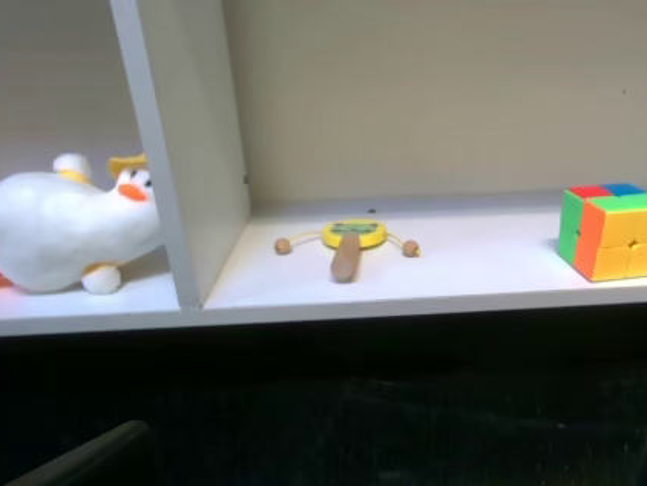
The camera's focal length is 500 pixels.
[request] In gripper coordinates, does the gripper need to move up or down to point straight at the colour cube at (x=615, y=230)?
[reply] Down
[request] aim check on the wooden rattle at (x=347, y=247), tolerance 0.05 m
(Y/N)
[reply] N
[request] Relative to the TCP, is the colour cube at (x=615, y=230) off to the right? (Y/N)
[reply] Y
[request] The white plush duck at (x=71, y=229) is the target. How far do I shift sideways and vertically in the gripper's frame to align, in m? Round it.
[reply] 0.20 m left, 0.04 m down
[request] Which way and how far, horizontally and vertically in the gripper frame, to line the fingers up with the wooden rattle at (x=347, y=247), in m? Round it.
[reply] 0.04 m left, 0.08 m down
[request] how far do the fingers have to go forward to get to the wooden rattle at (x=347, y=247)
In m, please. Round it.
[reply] Approx. 0.26 m
